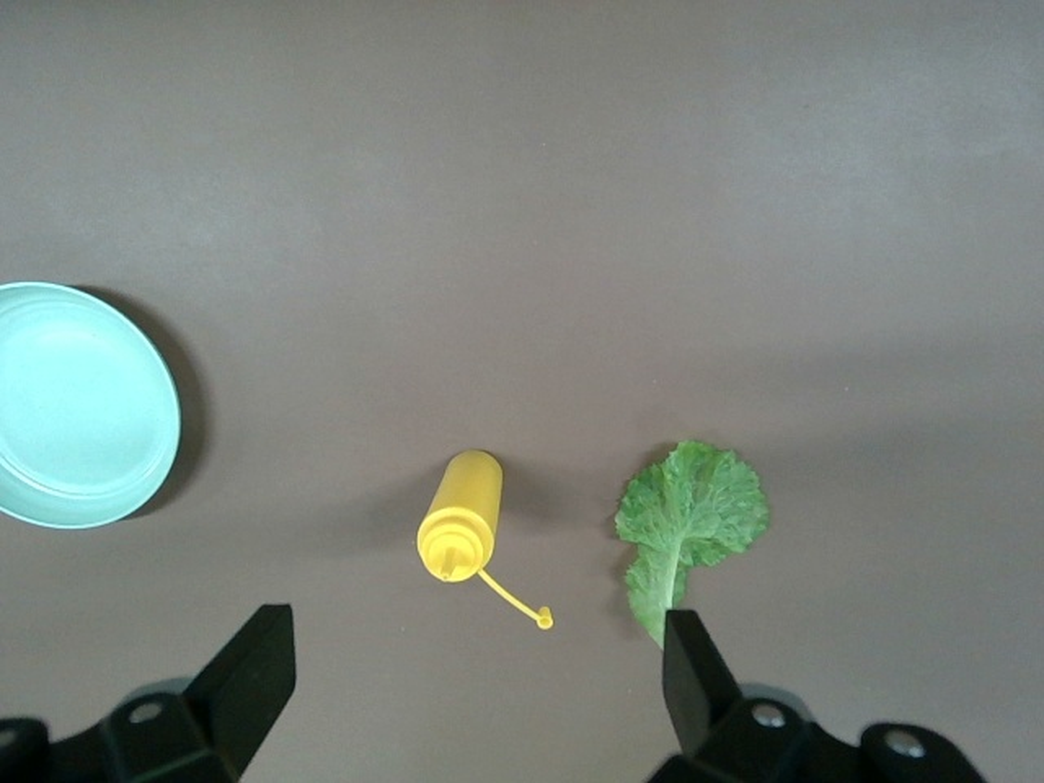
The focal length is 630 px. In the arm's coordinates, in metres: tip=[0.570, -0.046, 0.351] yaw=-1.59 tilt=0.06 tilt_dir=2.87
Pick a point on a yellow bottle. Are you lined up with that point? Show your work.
Yellow bottle: at (459, 529)
Spot straight below the gripper: (514, 394)
Error right in the picture ≈ -0.031 m
Error up in the picture ≈ -0.058 m
Picture right, in the arm's axes = (cos(yaw), sin(yaw)) = (cos(-1.59), sin(-1.59)) = (-0.019, -1.000)
Picture up, in the arm's axes = (-sin(yaw), cos(yaw)) = (1.000, -0.019)
Move = error right * picture right + error up * picture up = -0.031 * (-0.019, -1.000) + (-0.058) * (1.000, -0.019) = (-0.057, 0.032) m
Target = tip + move = (0.570, -0.046) + (-0.057, 0.032) = (0.513, -0.014) m
Distance to move = sqrt((-0.057)^2 + 0.032^2) = 0.065 m
Lined up (within 0.02 m)? 0.065 >= 0.02, so no
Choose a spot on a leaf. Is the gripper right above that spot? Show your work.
Leaf: at (694, 509)
Spot straight below the gripper: (514, 394)
Error right in the picture ≈ 0.144 m
Error up in the picture ≈ -0.093 m
Picture right, in the arm's axes = (cos(yaw), sin(yaw)) = (cos(-1.59), sin(-1.59)) = (-0.019, -1.000)
Picture up, in the arm's axes = (-sin(yaw), cos(yaw)) = (1.000, -0.019)
Move = error right * picture right + error up * picture up = 0.144 * (-0.019, -1.000) + (-0.093) * (1.000, -0.019) = (-0.096, -0.142) m
Target = tip + move = (0.570, -0.046) + (-0.096, -0.142) = (0.474, -0.188) m
Distance to move = sqrt((-0.096)^2 + (-0.142)^2) = 0.171 m
Lined up (within 0.02 m)? 0.171 >= 0.02, so no
